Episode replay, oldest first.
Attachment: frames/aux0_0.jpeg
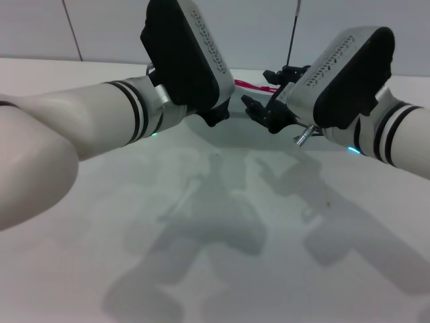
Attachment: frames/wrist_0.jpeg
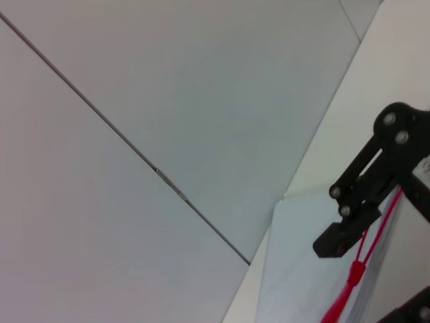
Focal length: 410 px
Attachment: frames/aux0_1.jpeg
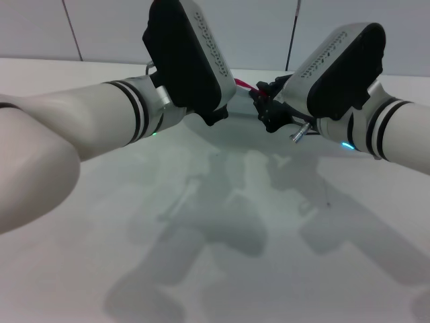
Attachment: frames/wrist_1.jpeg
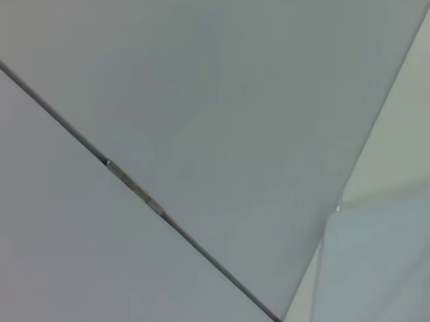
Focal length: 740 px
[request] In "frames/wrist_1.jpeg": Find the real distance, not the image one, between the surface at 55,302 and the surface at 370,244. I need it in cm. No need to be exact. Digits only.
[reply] 20
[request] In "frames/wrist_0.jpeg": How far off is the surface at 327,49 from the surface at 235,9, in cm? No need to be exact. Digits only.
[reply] 18
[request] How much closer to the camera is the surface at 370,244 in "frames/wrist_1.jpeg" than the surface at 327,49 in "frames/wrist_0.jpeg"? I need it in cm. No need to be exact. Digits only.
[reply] 11
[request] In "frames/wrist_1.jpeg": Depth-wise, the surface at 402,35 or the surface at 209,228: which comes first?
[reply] surface at 209,228
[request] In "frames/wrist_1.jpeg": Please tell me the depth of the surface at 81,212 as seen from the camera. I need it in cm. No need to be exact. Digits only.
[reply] 37
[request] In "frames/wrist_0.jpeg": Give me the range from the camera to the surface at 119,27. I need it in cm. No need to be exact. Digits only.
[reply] 35
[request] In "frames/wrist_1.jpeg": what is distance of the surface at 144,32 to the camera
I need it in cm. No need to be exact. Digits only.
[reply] 40
